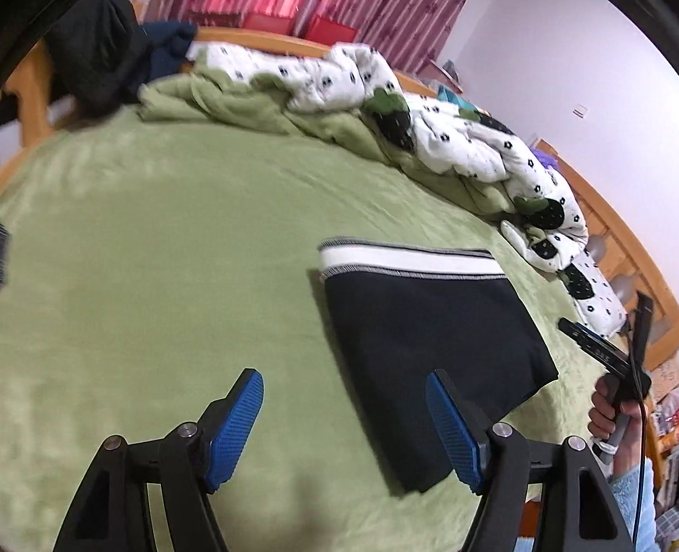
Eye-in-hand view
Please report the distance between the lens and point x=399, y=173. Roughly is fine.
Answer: approx. 75 centimetres
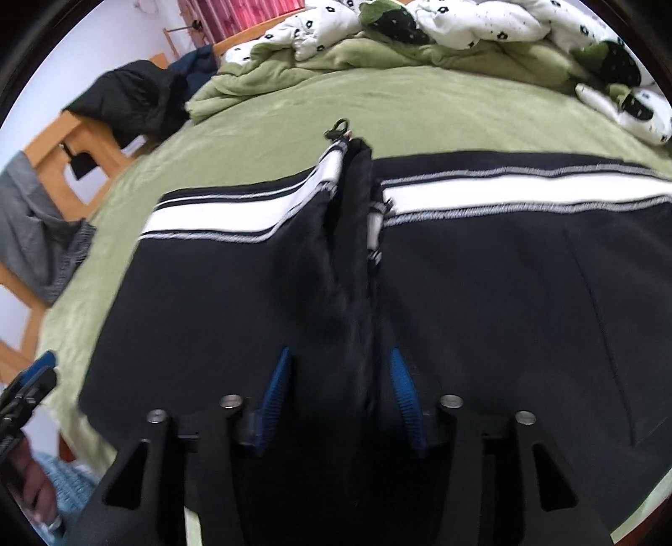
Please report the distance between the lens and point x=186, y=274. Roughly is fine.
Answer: approx. 17 centimetres
